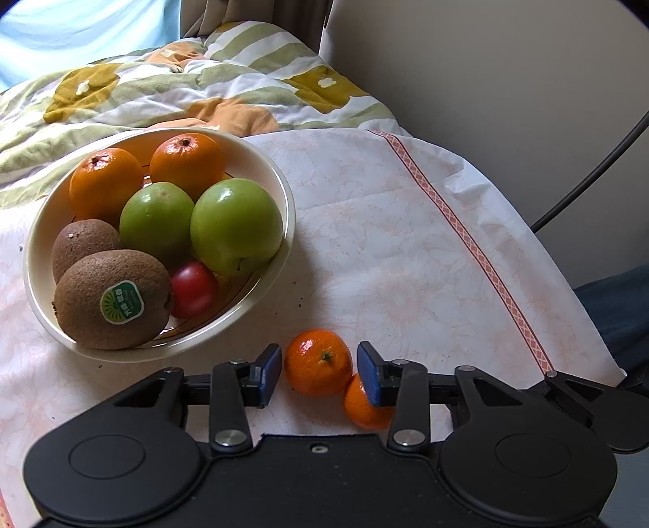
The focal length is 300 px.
**Question:** Quick check: width of the green apple near [237, 230]?
**Answer:** 5.1 cm

**Question:** Compare the depth of the bowl near [239, 294] and the brown kiwi near [113, 299]; which is closer to the camera?
**Answer:** the brown kiwi

